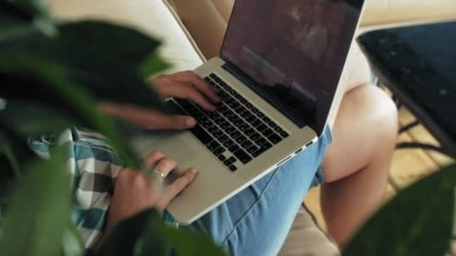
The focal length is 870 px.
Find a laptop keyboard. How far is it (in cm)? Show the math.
Location: (231, 126)
Edge pixels: (173, 98), (271, 147)
Apparent span = √((271 - 173)² + (147 - 98)²) = 110 px
True span ≈ 19.5 cm
Distance = focal length · true span / apparent span = 870 · 19.5 / 110 = 154.2 cm
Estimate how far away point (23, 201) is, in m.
0.822
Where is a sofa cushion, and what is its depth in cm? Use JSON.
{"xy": [122, 7], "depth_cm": 183.9}
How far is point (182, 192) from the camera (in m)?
1.468
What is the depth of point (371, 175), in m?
1.799
